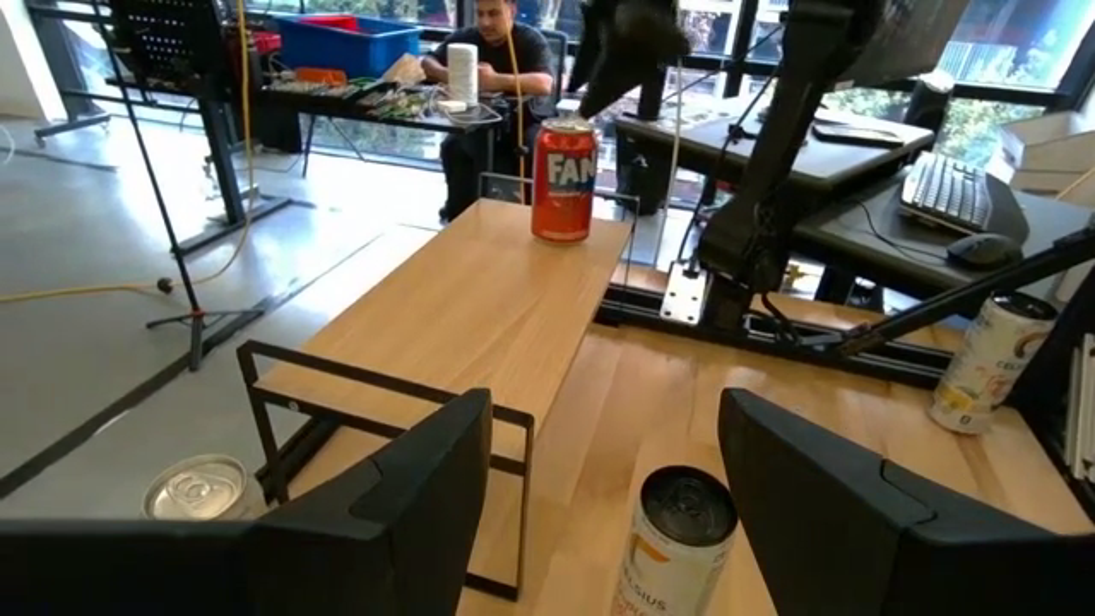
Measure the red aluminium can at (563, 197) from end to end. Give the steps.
Actual size ≈ 12.8 cm
Edge pixels: (561, 242), (567, 117)
Apparent size = √((567 − 561)² + (242 − 117)²) = 125 px
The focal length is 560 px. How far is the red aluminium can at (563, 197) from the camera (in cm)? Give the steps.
Depth = focal length × actual size / apparent size = 560 × 12.8 / 125 = 57.3 cm
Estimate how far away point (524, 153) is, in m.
2.31
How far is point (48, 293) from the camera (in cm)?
221.3
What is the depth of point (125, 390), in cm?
176.6
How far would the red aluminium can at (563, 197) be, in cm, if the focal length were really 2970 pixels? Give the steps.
Depth = focal length × actual size / apparent size = 2970 × 12.8 / 125 = 304.1 cm
